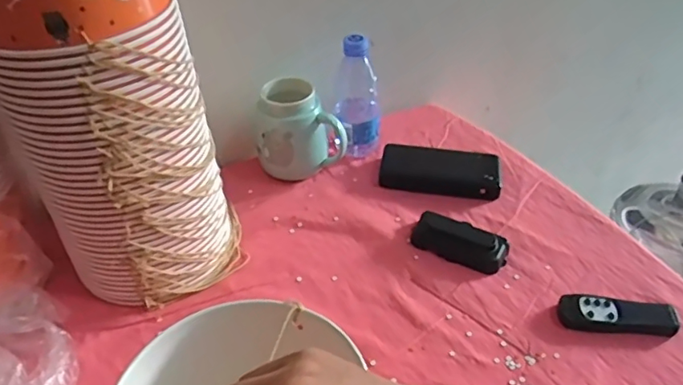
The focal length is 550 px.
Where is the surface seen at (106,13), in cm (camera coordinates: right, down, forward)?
(-17.1, -13.0, 41.2)

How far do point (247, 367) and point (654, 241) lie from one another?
3.531 feet

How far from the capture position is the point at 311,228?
66.1 cm

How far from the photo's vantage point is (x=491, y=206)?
69.6 centimetres

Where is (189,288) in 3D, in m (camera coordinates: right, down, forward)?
(-0.157, 0.100, 0.580)

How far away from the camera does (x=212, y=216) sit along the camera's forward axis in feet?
1.925

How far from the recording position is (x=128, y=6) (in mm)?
425

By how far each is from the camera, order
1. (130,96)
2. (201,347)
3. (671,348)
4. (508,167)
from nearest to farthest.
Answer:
1. (201,347)
2. (130,96)
3. (671,348)
4. (508,167)

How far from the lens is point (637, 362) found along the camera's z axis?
516mm

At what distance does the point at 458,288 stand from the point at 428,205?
13.6 centimetres

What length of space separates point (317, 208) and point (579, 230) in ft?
1.056

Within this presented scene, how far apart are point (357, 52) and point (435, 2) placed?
0.471m

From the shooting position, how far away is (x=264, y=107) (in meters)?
0.688

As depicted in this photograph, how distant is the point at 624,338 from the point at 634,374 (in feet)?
0.140

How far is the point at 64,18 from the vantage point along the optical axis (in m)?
0.400

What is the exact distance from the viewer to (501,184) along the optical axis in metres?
0.708

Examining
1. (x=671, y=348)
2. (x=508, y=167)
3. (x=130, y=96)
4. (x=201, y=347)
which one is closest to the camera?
(x=201, y=347)

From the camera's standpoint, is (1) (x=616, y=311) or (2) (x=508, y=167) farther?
(2) (x=508, y=167)

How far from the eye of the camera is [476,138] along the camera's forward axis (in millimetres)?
807

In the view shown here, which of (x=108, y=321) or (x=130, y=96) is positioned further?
(x=108, y=321)

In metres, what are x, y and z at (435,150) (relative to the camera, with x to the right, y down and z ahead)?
(0.131, -0.058, 0.764)

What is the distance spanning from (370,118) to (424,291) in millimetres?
272

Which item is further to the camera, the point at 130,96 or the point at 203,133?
the point at 203,133
